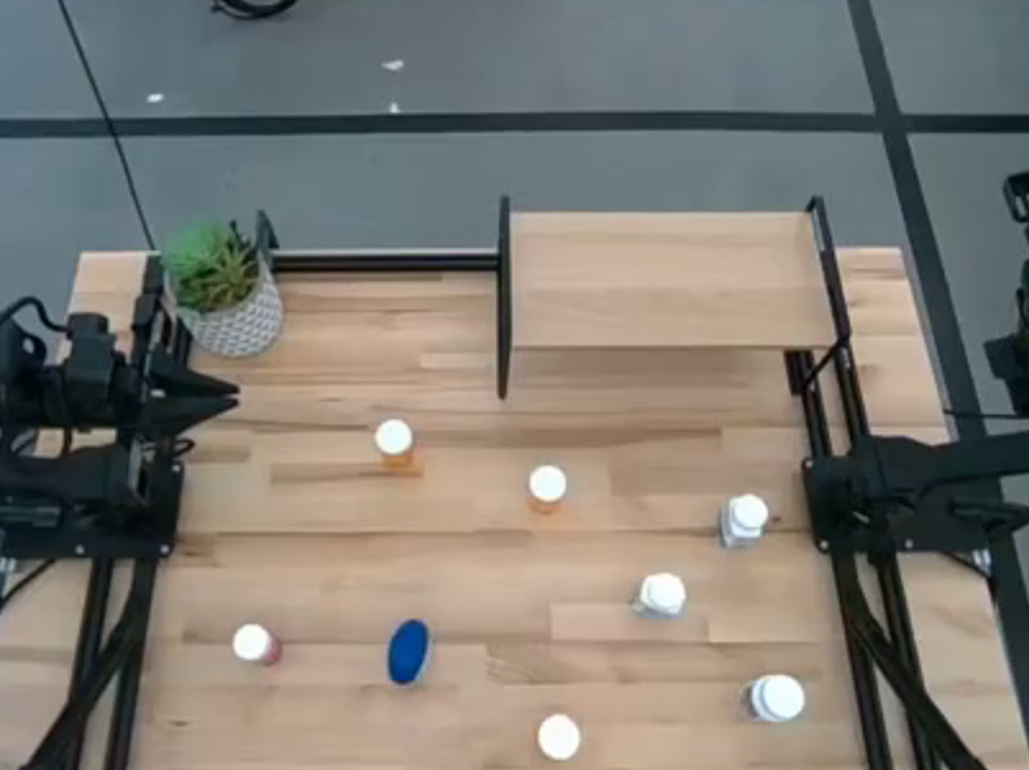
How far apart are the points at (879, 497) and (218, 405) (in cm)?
71.1
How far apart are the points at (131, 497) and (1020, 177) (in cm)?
73.9
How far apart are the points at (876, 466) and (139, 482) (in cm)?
76.8
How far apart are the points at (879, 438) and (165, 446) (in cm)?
75.4
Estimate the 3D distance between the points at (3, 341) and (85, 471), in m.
0.31
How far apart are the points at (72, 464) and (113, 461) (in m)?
0.29
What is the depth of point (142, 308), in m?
0.72
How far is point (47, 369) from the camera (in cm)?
69.5
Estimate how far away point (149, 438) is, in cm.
69.7
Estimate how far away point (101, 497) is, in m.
0.89
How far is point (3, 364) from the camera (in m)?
0.63
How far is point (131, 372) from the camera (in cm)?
71.6
